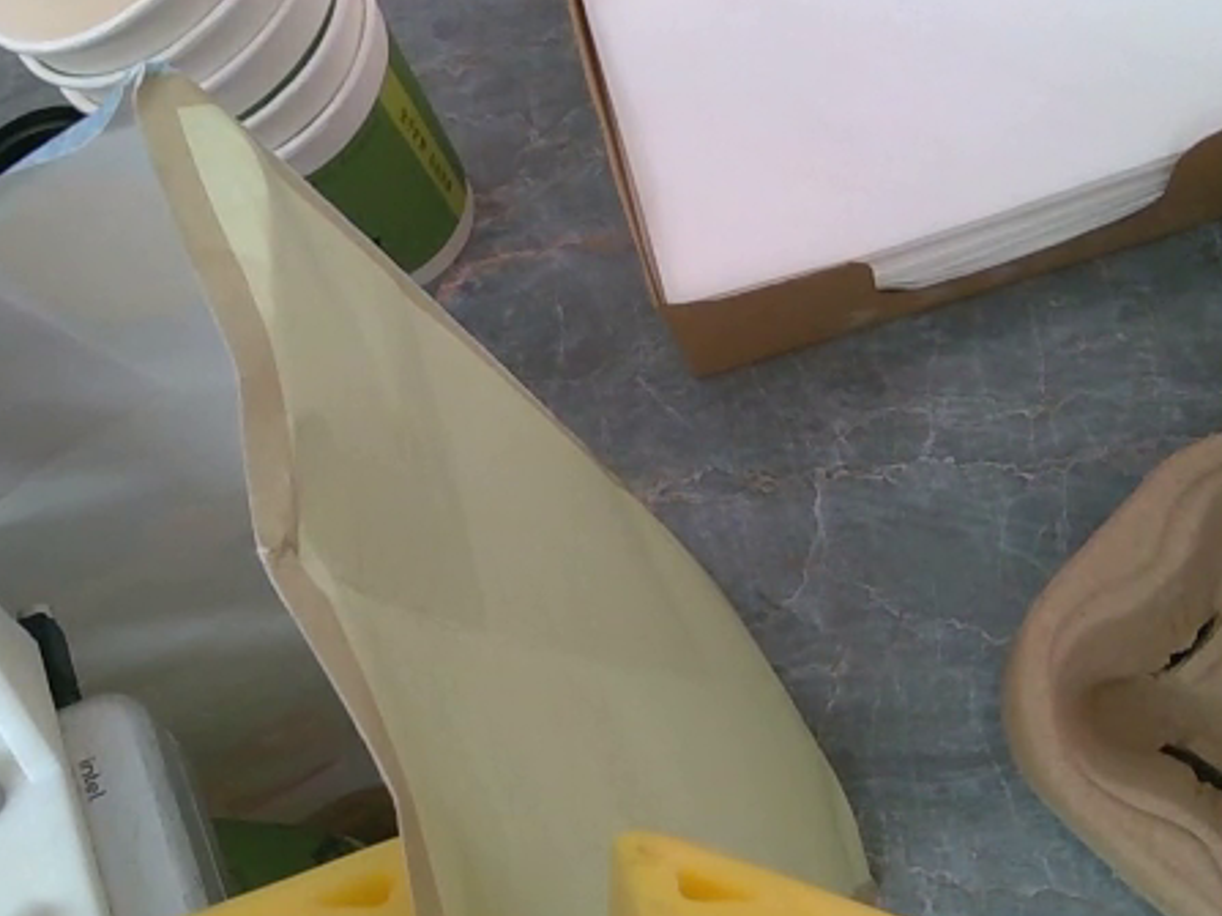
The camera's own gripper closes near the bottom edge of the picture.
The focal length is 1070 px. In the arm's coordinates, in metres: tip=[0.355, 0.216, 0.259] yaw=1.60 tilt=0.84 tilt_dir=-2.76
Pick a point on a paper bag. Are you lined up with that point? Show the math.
Paper bag: pixel (523, 616)
Going straight down, the gripper lands at: (534, 879)
Offset right in the picture ≈ -0.007 m
Offset up in the picture ≈ 0.027 m
Picture right, in the arm's axes = (cos(yaw), sin(yaw)) = (cos(1.60), sin(1.60)) = (-0.029, 1.000)
Picture up, in the arm's axes = (-sin(yaw), cos(yaw)) = (-1.000, -0.029)
Move = offset right × picture right + offset up × picture up = -0.007 × (-0.029, 1.000) + 0.027 × (-1.000, -0.029) = (-0.027, -0.008) m
Target = tip + move = (0.355, 0.216) + (-0.027, -0.008) = (0.328, 0.208) m
Distance to move = √((-0.027)² + (-0.008)²) = 0.028 m
Lined up (within 0.02 m)? 0.028 ≥ 0.02, so no
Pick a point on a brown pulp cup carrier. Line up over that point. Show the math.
Brown pulp cup carrier: pixel (1204, 663)
Going straight down, the gripper lands at: (534, 879)
Offset right in the picture ≈ 0.095 m
Offset up in the picture ≈ 0.042 m
Picture right, in the arm's axes = (cos(yaw), sin(yaw)) = (cos(1.60), sin(1.60)) = (-0.029, 1.000)
Picture up, in the arm's axes = (-sin(yaw), cos(yaw)) = (-1.000, -0.029)
Move = offset right × picture right + offset up × picture up = 0.095 × (-0.029, 1.000) + 0.042 × (-1.000, -0.029) = (-0.045, 0.094) m
Target = tip + move = (0.355, 0.216) + (-0.045, 0.094) = (0.310, 0.310) m
Distance to move = √((-0.045)² + 0.094²) = 0.104 m
Lined up to begin with (within 0.02 m)? 0.104 ≥ 0.02, so no
